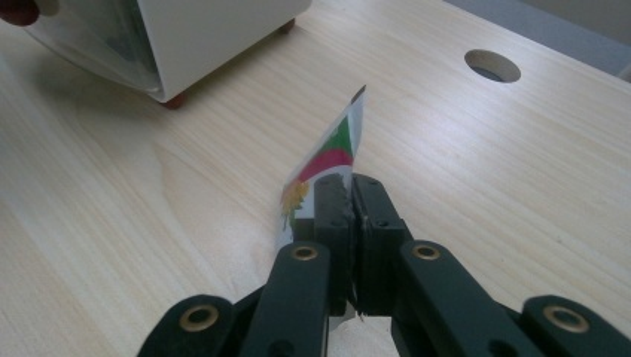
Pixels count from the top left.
What's the distance from my viewpoint to the spot at column 384, row 278? No need to be exact. Tell me briefly. -> It's 8 centimetres away.
Which lies at a shorter distance from the camera: the spot at column 566, row 182 or the spot at column 131, row 216? Tell me briefly. -> It looks like the spot at column 131, row 216 is nearer.
Which of the spot at column 49, row 267 and the spot at column 505, row 60 is the camera farther from? Tell me briefly. -> The spot at column 505, row 60 is further.
distance from camera to the spot at column 46, row 231? No need to be exact. Tell me briefly. -> The depth is 14 centimetres.
the depth at the spot at column 282, row 125? No need to be exact. Tell me briefly. -> It's about 20 centimetres away.
